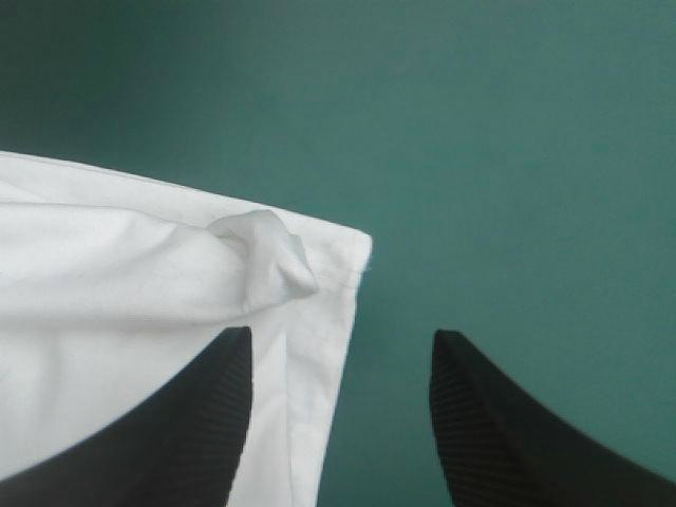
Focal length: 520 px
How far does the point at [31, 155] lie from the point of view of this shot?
It's roughly 212 mm from the lens.
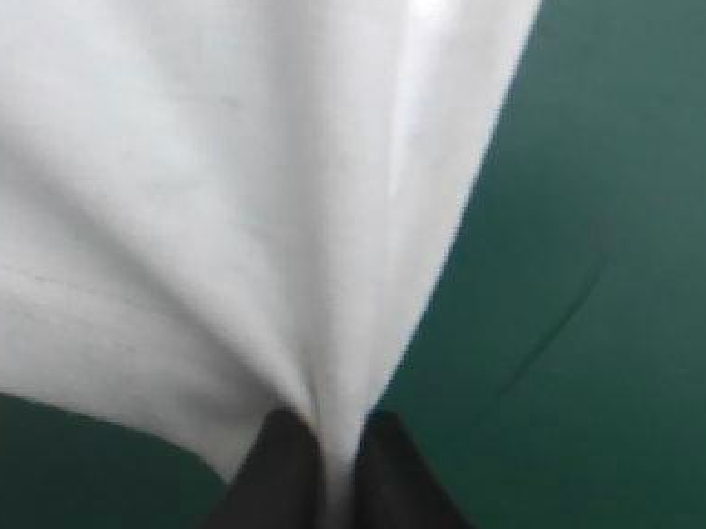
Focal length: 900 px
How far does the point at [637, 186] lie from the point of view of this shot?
It's roughly 189 mm from the lens.
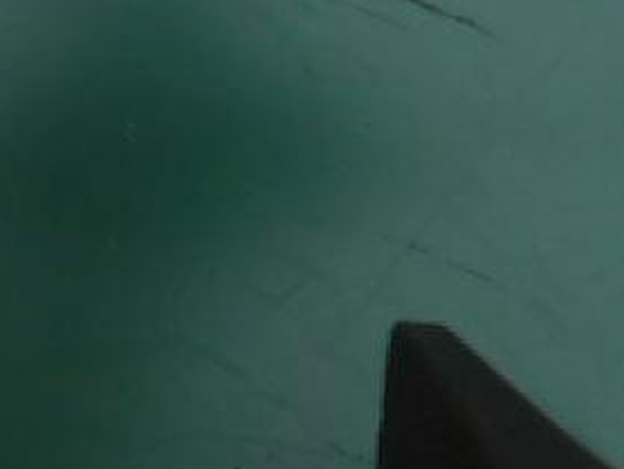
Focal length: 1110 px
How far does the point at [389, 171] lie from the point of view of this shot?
It's roughly 217 mm from the lens.
